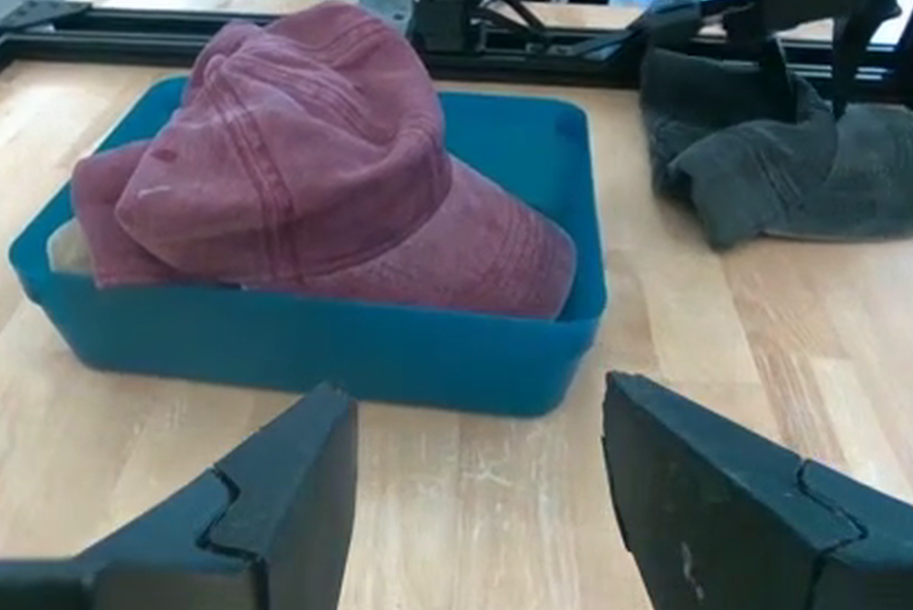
gripper tip distance to the blue tray located at (358, 340) - 19.1 centimetres
